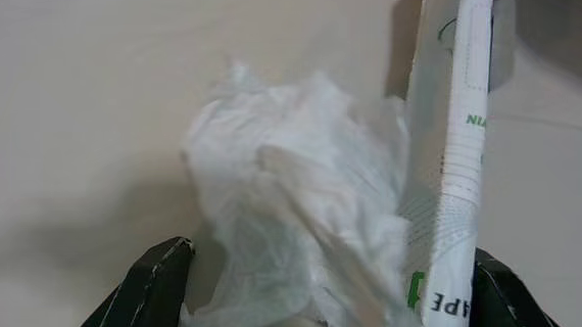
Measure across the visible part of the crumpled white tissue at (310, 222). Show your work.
Actual span ≈ 4.9 cm
Edge pixels: (205, 220), (407, 225)
Span in the image = √((407 − 205)² + (225 − 220)²) = 202 px
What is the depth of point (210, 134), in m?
0.108
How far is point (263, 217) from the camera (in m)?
0.094
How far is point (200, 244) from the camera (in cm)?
10.5
